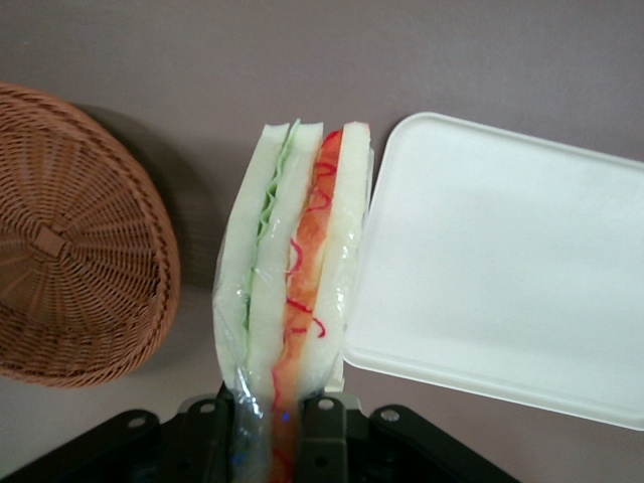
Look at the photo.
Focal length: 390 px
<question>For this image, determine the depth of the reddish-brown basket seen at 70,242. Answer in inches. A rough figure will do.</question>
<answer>Roughly 15 in.</answer>
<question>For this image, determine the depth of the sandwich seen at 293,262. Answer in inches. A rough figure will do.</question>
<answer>Roughly 5 in.</answer>
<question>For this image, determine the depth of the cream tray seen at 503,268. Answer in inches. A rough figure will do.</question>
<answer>Roughly 15 in.</answer>
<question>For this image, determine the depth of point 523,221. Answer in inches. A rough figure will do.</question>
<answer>Roughly 14 in.</answer>
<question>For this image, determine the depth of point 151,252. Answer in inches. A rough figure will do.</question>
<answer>Roughly 15 in.</answer>
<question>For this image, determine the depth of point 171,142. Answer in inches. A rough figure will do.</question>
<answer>Roughly 14 in.</answer>
